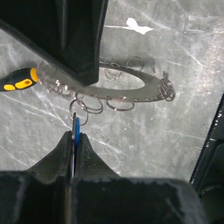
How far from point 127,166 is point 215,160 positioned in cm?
13.5

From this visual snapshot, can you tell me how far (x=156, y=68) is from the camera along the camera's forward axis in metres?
0.279

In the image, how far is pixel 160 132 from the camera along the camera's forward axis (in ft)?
1.053

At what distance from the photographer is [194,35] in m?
0.255

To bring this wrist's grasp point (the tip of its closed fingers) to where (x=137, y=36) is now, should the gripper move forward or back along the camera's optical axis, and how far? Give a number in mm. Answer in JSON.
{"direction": "forward", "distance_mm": 117}

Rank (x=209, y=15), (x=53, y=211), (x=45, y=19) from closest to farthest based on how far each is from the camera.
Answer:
(x=53, y=211)
(x=45, y=19)
(x=209, y=15)

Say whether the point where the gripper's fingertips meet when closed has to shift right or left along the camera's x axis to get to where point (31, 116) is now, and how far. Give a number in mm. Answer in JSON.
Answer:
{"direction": "left", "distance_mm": 118}

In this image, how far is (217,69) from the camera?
10.61 inches

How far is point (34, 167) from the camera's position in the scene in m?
0.081

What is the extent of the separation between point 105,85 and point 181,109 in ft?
0.371

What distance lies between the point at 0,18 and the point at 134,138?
0.284m

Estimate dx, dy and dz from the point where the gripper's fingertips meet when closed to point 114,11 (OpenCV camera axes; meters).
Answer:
(0.028, -0.144, 0.107)

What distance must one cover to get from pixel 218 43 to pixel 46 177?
260 millimetres

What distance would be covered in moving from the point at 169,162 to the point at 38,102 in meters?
0.239

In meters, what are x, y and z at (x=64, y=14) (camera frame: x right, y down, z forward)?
(-0.023, -0.046, 0.093)

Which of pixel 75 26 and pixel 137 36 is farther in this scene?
pixel 137 36

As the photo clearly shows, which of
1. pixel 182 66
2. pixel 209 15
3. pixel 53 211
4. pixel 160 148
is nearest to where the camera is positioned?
pixel 53 211

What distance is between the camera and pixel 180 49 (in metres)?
0.264

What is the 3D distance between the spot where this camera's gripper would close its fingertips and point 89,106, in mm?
174

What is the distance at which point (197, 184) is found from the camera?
1.151 ft

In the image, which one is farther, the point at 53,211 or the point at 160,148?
the point at 160,148

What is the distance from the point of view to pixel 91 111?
0.322 metres

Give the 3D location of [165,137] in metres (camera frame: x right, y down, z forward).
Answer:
(0.081, 0.040, 0.324)

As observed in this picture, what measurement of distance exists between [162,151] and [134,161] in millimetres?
51

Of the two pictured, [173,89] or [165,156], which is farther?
[165,156]

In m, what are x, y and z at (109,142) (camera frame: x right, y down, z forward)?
(-0.005, 0.052, 0.344)

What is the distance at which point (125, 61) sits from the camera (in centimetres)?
28.0
